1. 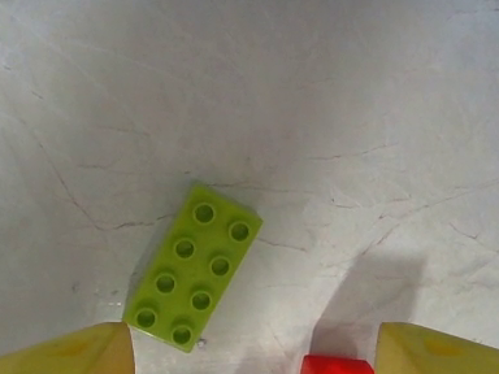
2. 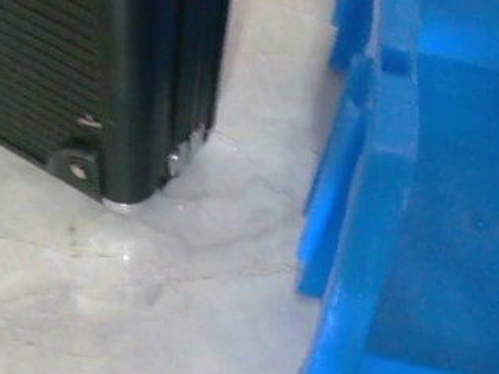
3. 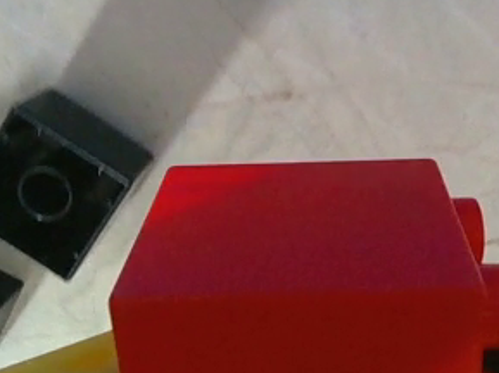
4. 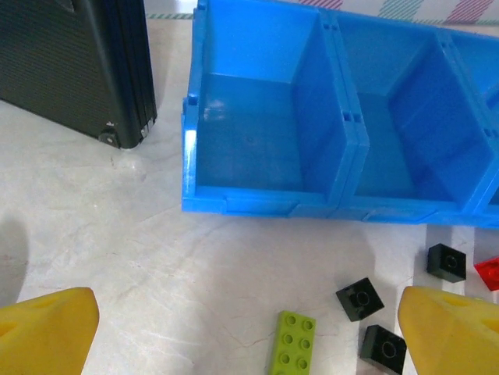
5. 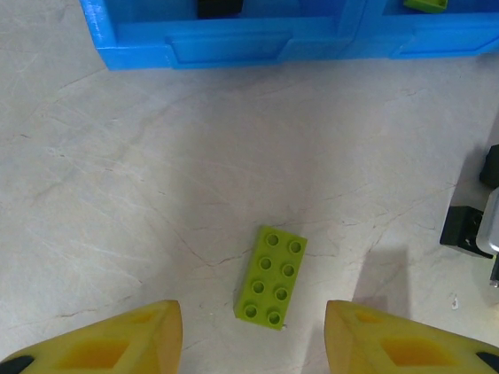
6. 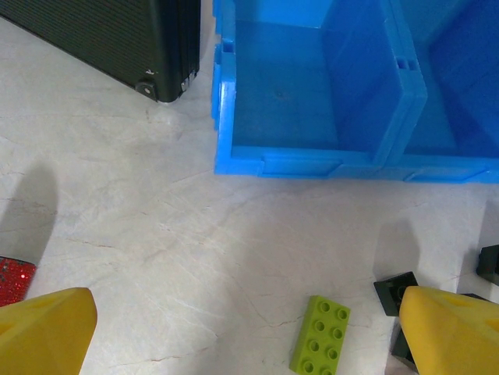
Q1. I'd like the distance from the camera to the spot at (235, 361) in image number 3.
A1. Approximately 7.4 cm.

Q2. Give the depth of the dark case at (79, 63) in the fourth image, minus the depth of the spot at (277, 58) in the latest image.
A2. -13.0 cm.

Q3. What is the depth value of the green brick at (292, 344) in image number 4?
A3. Approximately 26.9 cm.

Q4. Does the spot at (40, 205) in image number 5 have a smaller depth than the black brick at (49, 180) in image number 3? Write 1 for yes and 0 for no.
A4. 0

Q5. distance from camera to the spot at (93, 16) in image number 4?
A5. Approximately 20.0 cm.

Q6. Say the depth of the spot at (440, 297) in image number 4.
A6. Approximately 8.0 cm.

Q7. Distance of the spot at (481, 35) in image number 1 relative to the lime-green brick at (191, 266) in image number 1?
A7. Approximately 16.6 cm.

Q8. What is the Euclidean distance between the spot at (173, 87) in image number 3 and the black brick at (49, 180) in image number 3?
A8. Approximately 3.7 cm.

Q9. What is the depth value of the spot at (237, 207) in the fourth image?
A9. Approximately 30.0 cm.

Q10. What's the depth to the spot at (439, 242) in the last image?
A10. Approximately 32.0 cm.

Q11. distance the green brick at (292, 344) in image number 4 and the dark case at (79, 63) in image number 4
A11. Approximately 29.5 cm.

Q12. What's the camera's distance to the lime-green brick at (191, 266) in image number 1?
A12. Approximately 20.7 cm.

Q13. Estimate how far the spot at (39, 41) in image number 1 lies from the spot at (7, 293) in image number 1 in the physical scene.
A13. Approximately 10.6 cm.

